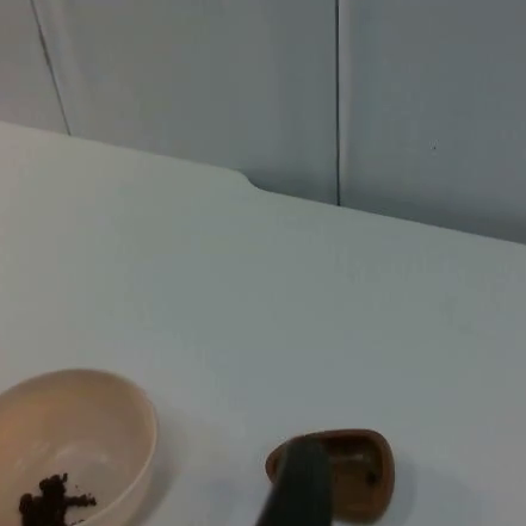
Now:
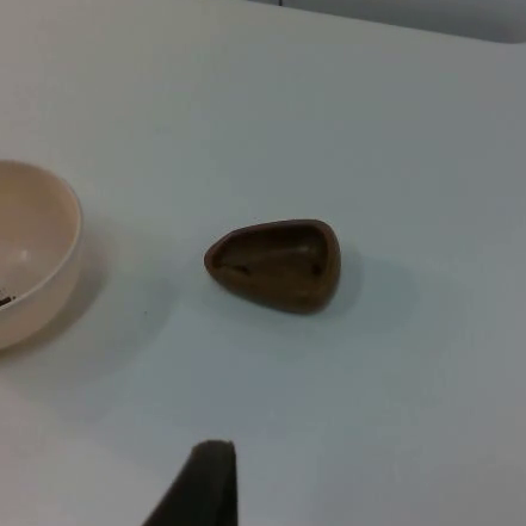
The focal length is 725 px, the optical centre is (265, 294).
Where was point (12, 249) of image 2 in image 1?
[90, 447]
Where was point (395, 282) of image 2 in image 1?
[446, 493]
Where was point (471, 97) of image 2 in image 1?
[513, 301]
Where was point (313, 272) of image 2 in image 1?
[368, 480]
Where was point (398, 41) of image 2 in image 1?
[443, 242]
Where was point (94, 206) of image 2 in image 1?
[164, 402]
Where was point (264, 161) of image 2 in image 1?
[320, 360]
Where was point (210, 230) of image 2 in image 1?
[270, 430]
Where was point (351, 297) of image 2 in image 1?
[404, 508]
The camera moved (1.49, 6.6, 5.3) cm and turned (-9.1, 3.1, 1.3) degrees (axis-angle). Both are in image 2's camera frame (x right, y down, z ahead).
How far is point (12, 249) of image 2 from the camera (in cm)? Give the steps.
Same point in image 1: (90, 447)
Lens distortion: small
With the camera's turn undone = (90, 447) rotated by (9.1, -3.1, -1.3) degrees = (54, 335)
Parallax in y = 335 - 249 = 86 px
Pixels from centre = 335 - 294 = 41 px
Depth = (focal length * move down - pixels from centre * move ahead) / parallax = (725 * 6.6 - 41 * 5.3) / 86 = (4785 - 217.3) / 86 = 4567.7 / 86 = 53.1 cm
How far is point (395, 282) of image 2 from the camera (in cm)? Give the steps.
Same point in image 1: (446, 493)
Lens distortion: small
With the camera's turn undone = (446, 493) rotated by (9.1, -3.1, -1.3) degrees = (403, 368)
Parallax in y = 368 - 282 = 86 px
Pixels from centre = 368 - 294 = 74 px
Depth = (focal length * move down - pixels from centre * move ahead) / parallax = (725 * 6.6 - 74 * 5.3) / 86 = (4785 - 392.2) / 86 = 4392.8 / 86 = 51.1 cm
